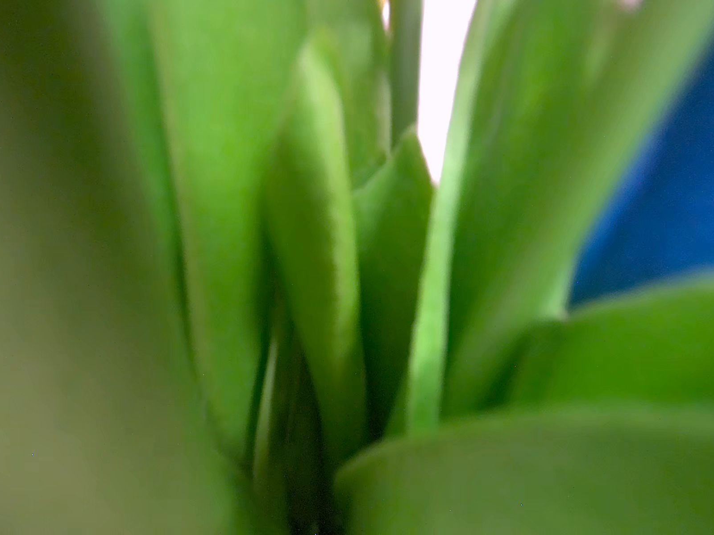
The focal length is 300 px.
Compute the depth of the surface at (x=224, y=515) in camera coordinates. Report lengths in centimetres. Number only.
5.9

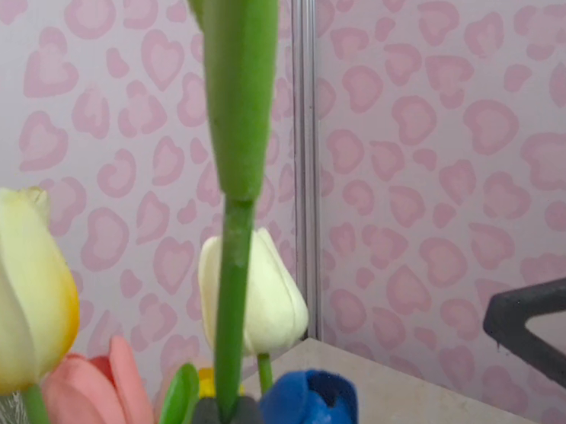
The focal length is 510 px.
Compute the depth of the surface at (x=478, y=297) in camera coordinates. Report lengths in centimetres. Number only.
81.5

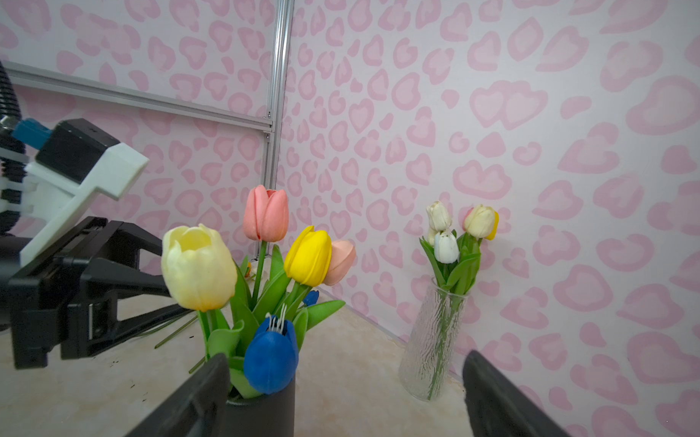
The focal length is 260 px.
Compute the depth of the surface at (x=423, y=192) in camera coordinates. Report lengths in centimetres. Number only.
56.2

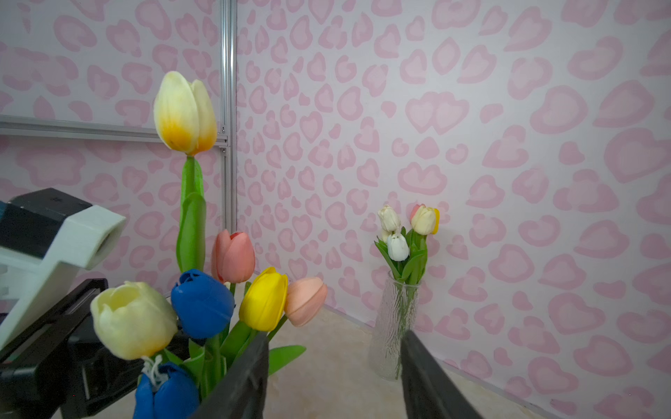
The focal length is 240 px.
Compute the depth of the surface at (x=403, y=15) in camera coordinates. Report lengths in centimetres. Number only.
48.6

